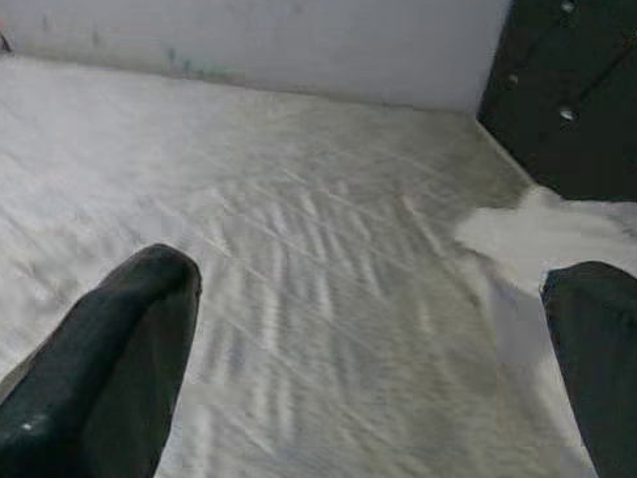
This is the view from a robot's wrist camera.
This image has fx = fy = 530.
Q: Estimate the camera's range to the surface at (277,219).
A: It's about 883 mm away.
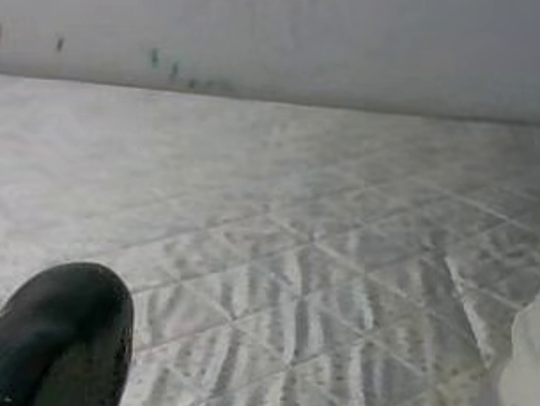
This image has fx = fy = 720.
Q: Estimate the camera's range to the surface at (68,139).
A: It's about 1179 mm away.
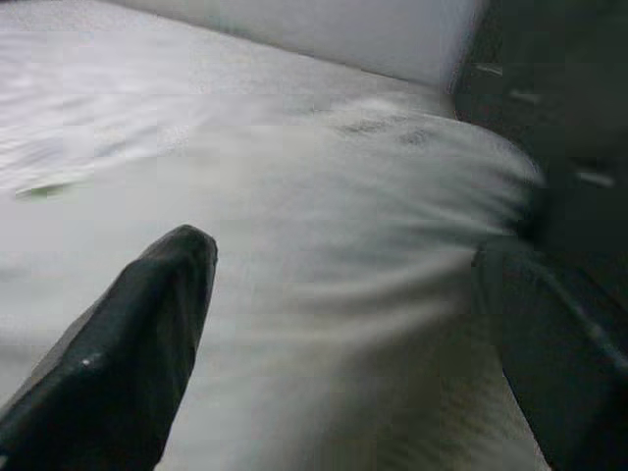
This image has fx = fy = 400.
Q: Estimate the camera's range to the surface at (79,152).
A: It's about 579 mm away.
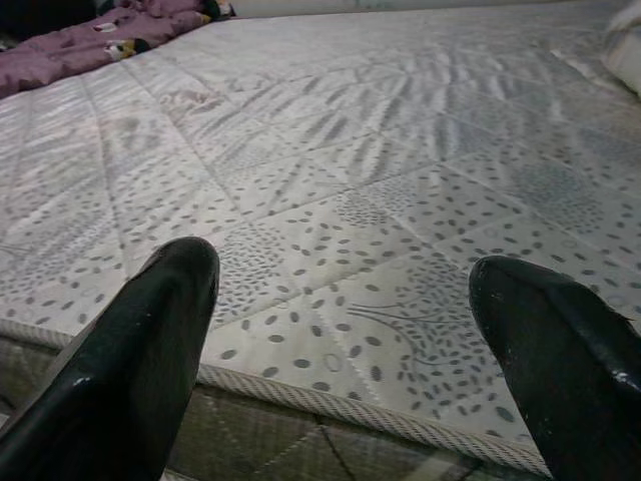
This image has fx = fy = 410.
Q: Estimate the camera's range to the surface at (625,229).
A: It's about 296 mm away.
